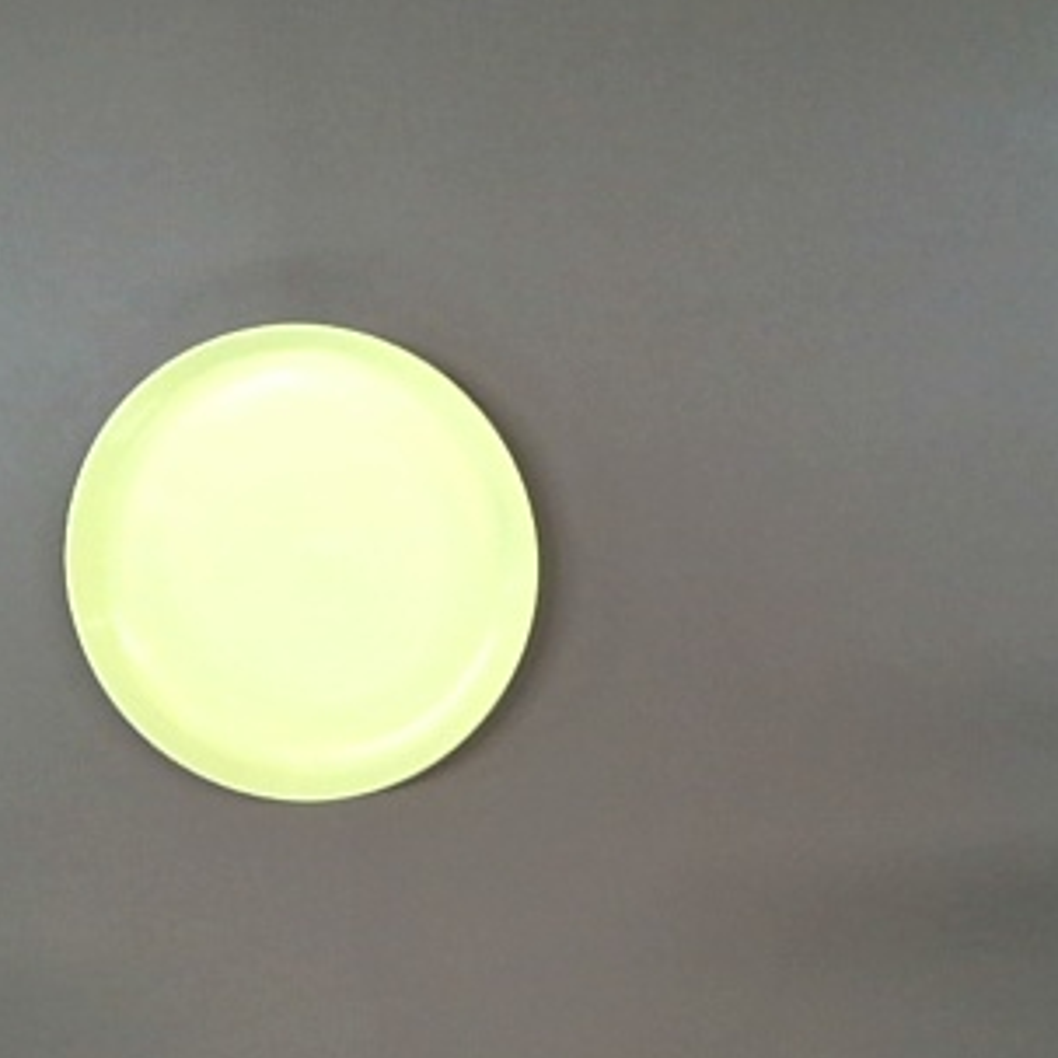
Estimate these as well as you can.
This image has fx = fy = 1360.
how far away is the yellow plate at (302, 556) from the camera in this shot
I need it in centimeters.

54.0

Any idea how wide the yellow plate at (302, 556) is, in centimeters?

18.7

